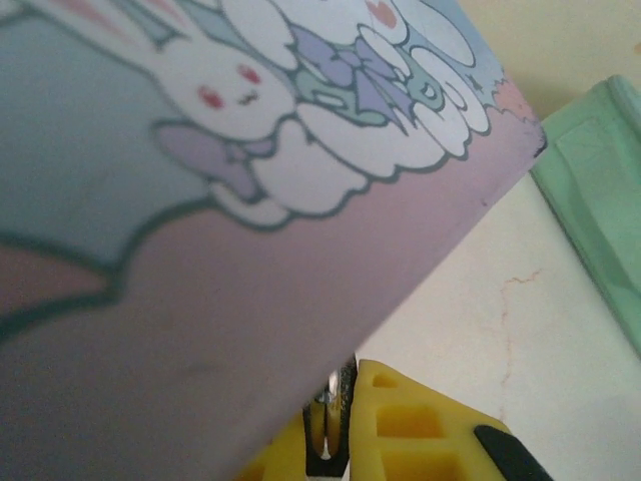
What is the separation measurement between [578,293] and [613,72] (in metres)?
0.317

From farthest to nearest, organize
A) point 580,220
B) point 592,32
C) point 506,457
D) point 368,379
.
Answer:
point 592,32 > point 580,220 > point 368,379 > point 506,457

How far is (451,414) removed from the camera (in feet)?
0.222

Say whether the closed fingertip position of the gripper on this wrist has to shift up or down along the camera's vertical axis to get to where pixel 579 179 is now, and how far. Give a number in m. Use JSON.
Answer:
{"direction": "up", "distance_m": 0.085}

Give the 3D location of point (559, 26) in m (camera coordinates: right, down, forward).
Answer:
(0.239, -0.214, 0.391)

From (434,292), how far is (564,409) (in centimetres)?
10.1

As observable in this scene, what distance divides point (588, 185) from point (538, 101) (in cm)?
20.3

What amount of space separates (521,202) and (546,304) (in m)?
0.093

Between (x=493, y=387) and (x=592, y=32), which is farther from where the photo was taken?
(x=592, y=32)

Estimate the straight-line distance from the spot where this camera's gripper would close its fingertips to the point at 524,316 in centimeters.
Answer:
16.7

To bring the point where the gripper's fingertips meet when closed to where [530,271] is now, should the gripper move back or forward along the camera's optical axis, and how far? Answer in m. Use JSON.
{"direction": "forward", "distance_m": 0.159}

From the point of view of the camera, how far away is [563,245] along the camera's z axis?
0.323 meters

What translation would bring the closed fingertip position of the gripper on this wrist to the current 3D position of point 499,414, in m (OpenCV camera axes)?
(0.073, 0.038, 0.069)

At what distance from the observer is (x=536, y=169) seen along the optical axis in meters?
0.355

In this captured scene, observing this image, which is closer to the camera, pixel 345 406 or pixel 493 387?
pixel 345 406

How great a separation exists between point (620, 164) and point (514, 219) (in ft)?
0.365

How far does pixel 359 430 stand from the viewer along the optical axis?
0.063m

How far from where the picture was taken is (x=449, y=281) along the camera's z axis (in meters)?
0.186

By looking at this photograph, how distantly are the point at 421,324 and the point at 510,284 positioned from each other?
0.097m

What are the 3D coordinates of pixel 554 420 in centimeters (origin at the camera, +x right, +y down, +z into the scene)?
(11.2, 8.7, 18.8)

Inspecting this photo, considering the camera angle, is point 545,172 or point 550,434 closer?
point 550,434

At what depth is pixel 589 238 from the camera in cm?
32.0

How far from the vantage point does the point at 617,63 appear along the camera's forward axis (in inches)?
17.32

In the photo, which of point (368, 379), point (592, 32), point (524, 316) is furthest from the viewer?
point (592, 32)

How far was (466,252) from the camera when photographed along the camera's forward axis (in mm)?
210

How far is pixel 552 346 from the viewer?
223 mm

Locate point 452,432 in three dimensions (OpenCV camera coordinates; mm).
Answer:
(21, 31, 62)
